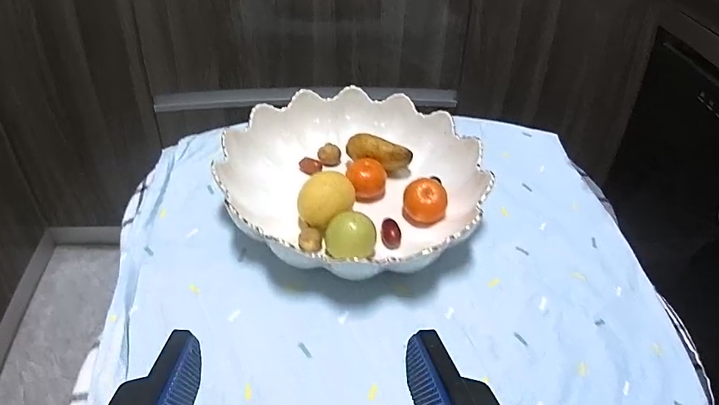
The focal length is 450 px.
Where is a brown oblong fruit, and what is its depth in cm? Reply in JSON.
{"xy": [378, 150], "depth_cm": 49.1}
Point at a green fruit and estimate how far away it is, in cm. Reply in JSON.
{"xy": [350, 234], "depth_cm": 40.4}
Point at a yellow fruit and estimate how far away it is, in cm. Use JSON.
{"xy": [326, 198], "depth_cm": 42.8}
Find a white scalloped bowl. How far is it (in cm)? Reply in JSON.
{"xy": [249, 165], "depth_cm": 49.6}
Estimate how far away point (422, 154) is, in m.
0.522
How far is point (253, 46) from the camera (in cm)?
75.0
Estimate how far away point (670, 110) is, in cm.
62.2
